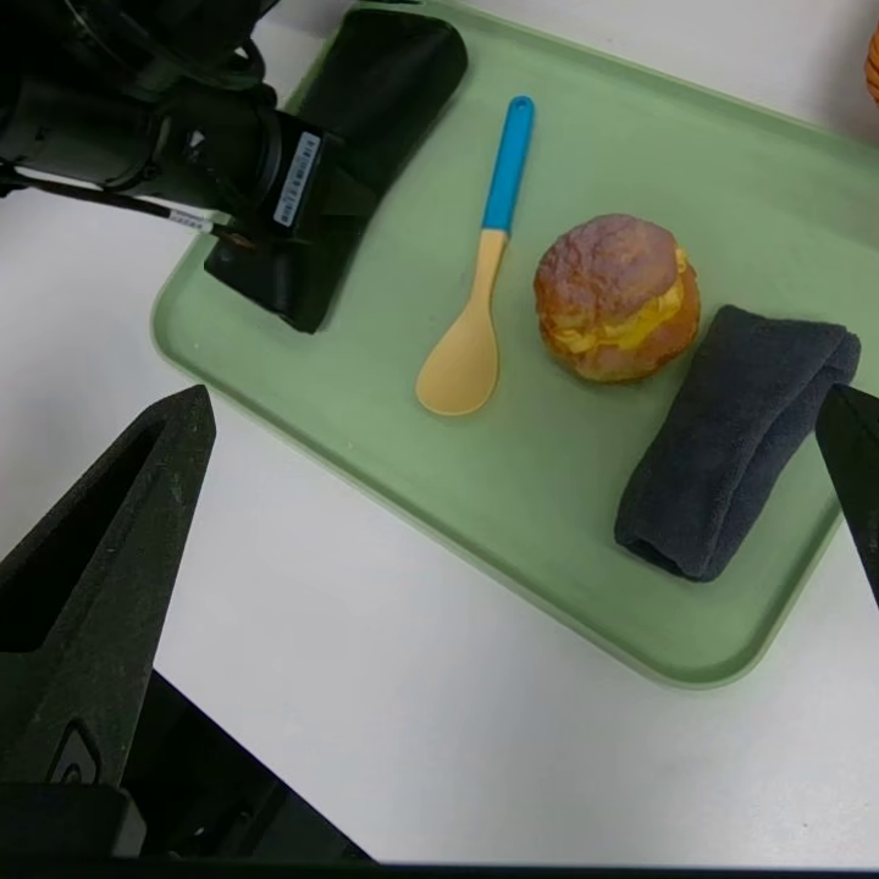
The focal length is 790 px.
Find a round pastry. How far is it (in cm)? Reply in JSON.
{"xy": [614, 272], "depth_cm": 34.7}
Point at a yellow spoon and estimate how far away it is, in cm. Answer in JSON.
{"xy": [457, 380], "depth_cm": 41.3}
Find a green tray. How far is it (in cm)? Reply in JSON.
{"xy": [831, 233], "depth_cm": 38.3}
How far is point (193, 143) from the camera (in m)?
0.316
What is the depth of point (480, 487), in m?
0.399
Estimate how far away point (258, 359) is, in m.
0.455
